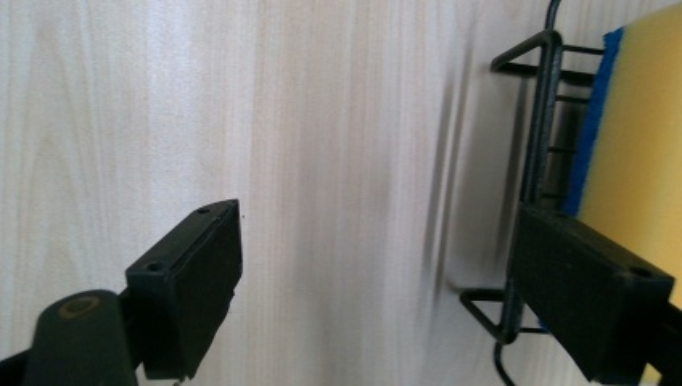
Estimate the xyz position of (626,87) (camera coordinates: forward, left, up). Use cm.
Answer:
(11.1, -9.1, 3.3)

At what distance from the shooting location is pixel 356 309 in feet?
0.541

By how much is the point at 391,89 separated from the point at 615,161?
0.085m

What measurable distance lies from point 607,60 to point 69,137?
0.203 m

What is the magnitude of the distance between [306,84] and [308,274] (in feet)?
0.275

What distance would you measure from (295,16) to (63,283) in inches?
5.88

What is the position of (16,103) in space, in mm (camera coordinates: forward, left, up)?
(136, 127, 35)

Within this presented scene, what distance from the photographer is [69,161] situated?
142 millimetres

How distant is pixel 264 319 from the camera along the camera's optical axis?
16.1 centimetres

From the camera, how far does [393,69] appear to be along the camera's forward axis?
0.496ft

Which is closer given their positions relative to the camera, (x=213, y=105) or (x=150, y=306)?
(x=150, y=306)

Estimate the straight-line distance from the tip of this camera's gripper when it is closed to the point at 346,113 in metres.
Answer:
0.057

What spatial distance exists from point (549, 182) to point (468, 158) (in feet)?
0.141

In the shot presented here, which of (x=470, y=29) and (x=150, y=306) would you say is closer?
(x=150, y=306)

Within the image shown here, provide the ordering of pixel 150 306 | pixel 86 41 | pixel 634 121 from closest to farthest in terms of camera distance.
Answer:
pixel 150 306 → pixel 634 121 → pixel 86 41

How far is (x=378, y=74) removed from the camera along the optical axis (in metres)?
0.151

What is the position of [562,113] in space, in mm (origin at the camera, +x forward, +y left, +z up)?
(163, -104, 37)

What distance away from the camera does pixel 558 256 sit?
2.91 inches

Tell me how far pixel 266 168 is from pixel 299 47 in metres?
0.053

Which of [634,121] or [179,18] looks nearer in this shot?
[634,121]

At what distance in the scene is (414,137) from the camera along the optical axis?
156 mm

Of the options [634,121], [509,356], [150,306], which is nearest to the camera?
[150,306]

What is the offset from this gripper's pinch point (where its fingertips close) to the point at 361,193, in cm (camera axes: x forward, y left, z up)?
(4.5, 0.0, 0.6)

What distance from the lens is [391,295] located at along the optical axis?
6.54 inches

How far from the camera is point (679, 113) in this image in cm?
9.6

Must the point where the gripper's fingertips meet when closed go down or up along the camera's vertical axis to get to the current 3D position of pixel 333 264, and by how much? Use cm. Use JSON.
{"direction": "down", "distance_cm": 2.6}

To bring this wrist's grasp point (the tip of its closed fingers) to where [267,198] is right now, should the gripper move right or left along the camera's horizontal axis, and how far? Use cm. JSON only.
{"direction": "left", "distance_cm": 4.0}
